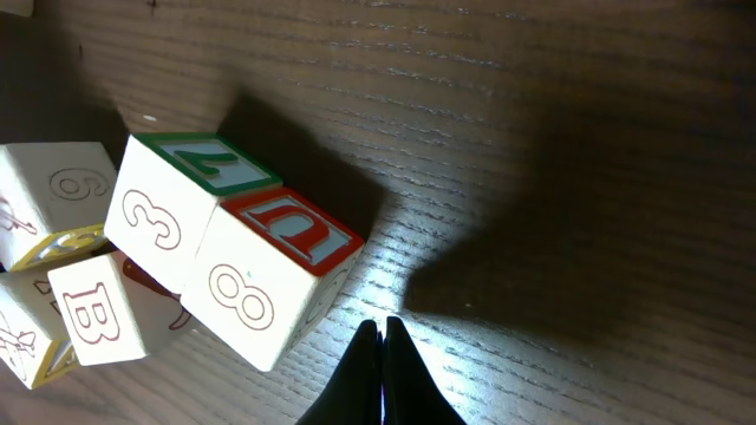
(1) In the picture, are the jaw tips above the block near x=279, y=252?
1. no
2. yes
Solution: 1.
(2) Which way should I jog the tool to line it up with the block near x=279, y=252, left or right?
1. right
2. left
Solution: 2.
